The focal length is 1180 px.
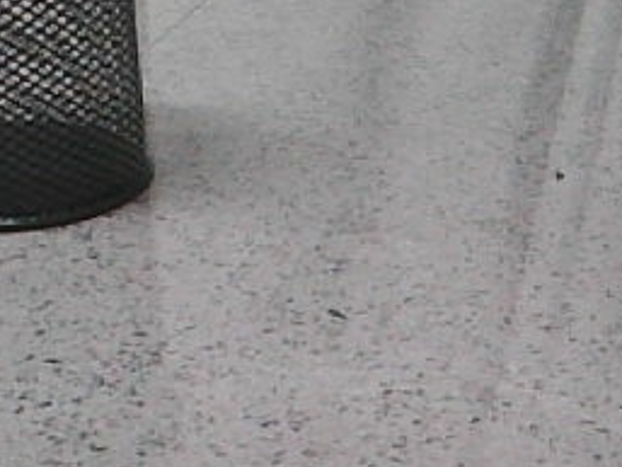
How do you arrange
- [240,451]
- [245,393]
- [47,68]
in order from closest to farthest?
[240,451] → [245,393] → [47,68]

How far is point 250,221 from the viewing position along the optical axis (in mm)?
363

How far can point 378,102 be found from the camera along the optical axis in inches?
18.13

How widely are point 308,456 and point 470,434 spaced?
37 millimetres

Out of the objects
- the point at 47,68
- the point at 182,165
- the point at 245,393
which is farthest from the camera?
the point at 182,165

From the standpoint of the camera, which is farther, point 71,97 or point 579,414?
point 71,97

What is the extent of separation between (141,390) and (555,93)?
0.251 metres

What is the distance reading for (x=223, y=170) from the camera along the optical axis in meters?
0.399

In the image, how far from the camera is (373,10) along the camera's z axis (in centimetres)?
57.2

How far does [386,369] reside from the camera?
0.285m

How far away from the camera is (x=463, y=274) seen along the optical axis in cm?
32.9

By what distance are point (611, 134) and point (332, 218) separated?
12.5cm

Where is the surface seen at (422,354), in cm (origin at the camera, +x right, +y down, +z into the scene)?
(2.8, 3.0, 29.2)

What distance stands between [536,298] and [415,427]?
7.1cm

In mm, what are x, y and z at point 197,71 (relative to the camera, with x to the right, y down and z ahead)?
(-46, -66, 493)

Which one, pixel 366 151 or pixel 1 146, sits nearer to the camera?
pixel 1 146

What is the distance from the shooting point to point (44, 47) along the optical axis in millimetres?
343

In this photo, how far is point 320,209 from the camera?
370mm

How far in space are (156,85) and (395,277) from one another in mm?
181

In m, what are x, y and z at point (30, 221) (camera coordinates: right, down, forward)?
(-0.081, -0.003, 0.356)

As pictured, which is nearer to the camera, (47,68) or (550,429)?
(550,429)

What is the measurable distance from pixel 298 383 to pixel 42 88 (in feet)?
0.410

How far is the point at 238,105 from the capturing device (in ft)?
1.501
